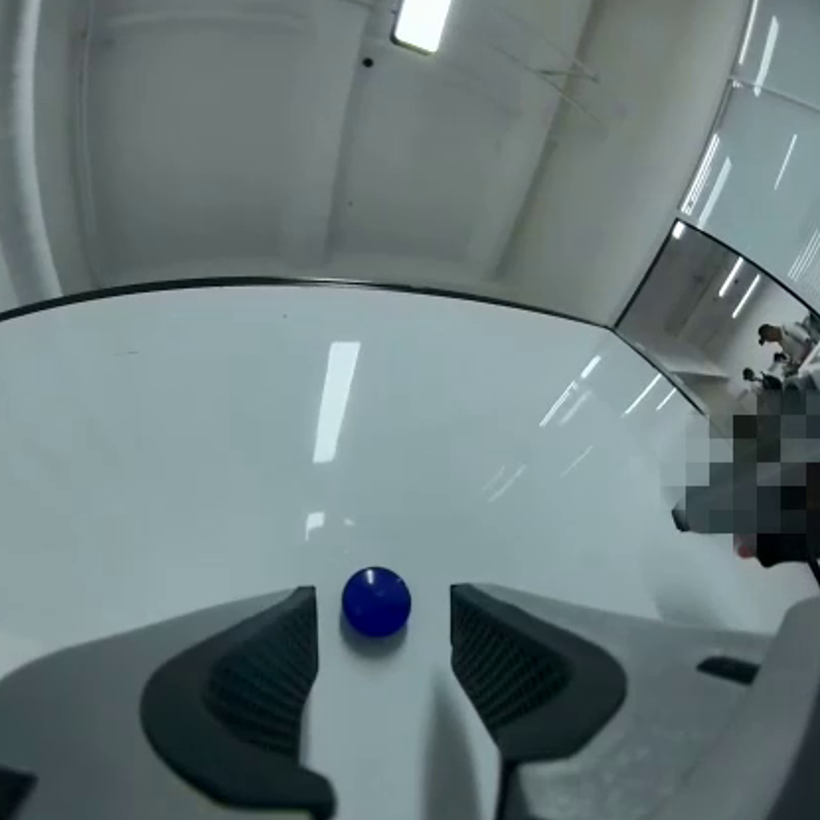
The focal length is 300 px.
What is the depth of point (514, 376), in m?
0.299
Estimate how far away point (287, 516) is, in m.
0.145
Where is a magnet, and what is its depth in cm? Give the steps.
Position in the image: (376, 603)
Endpoints: (342, 603), (410, 603)
Apparent size = 410 - 342 = 68 px
True size: about 2.7 cm
Distance = focal length * true size / apparent size = 300 * 2.7 / 68 = 11.9 cm
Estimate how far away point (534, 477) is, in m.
0.204
